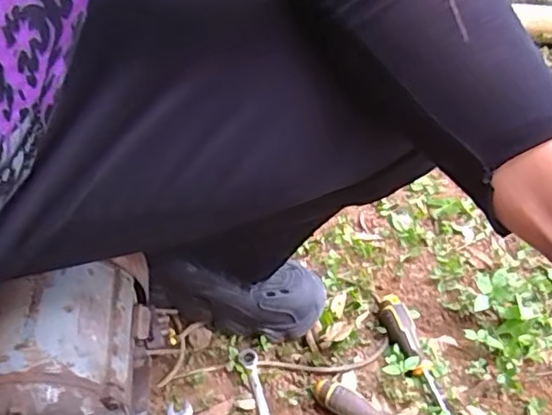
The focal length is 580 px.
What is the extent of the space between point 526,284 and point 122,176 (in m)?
0.56

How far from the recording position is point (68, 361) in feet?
1.62

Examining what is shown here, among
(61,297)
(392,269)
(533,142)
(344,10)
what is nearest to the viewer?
(533,142)

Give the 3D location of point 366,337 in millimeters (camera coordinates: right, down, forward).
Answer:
(112, 161, 697)

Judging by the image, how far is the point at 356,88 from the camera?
1.180 feet

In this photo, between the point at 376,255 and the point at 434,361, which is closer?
the point at 434,361

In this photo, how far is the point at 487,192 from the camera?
0.990 feet

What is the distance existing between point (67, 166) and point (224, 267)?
28.5 centimetres

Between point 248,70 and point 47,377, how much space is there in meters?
0.30

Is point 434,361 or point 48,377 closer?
point 48,377

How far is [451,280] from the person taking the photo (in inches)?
30.03

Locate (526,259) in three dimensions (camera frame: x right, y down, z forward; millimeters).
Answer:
(351, 74, 786)

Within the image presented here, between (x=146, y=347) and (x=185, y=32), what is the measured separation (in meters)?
0.31

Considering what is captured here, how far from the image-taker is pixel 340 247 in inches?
31.15

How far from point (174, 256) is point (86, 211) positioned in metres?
0.24

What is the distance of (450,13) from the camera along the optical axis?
0.30 metres

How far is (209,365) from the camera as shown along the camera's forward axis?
668 millimetres

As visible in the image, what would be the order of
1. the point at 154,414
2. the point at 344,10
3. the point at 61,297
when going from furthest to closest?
the point at 154,414
the point at 61,297
the point at 344,10

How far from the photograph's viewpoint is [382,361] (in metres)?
0.68

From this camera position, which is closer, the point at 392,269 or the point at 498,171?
the point at 498,171

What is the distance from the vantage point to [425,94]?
315mm

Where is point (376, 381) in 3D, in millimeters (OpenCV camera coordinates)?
(118, 204, 660)

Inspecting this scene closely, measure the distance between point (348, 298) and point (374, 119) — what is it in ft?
1.32
